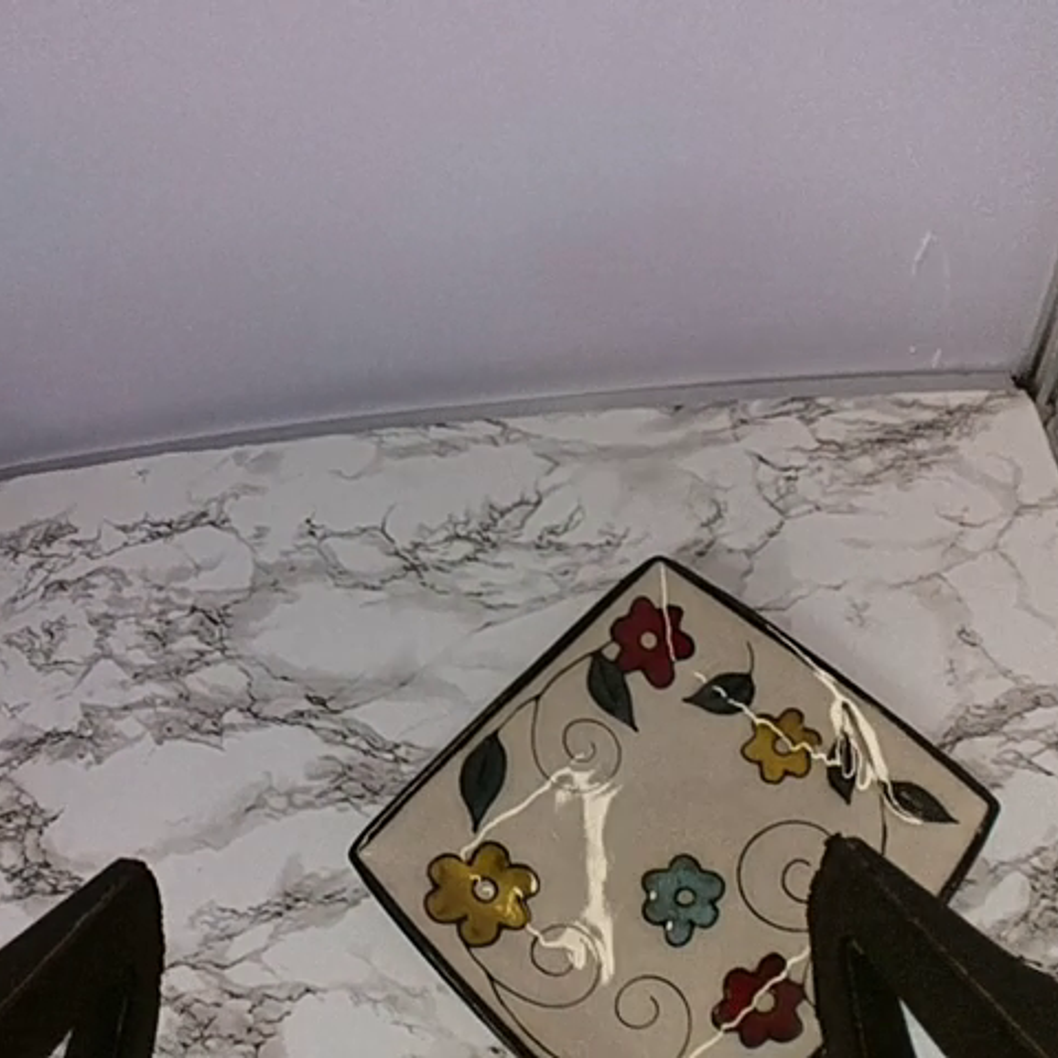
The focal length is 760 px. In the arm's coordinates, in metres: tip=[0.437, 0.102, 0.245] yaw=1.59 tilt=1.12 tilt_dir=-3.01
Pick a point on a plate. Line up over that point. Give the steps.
Plate: at (602, 860)
Going straight down, the gripper lands at: (604, 978)
Error right in the image: about 0.002 m
Error up in the image: about 0.052 m
Image right, in the arm's axes = (cos(yaw), sin(yaw)) = (cos(1.59), sin(1.59)) = (-0.019, 1.000)
Image up, in the arm's axes = (-sin(yaw), cos(yaw)) = (-1.000, -0.019)
Move = error right * image right + error up * image up = 0.002 * (-0.019, 1.000) + 0.052 * (-1.000, -0.019) = (-0.052, 0.001) m
New position = tip + move = (0.437, 0.102) + (-0.052, 0.001) = (0.385, 0.103) m
Distance to move = sqrt((-0.052)^2 + 0.001^2) = 0.052 m
Lined up to begin with (within 0.02 m)? 0.052 >= 0.02, so no
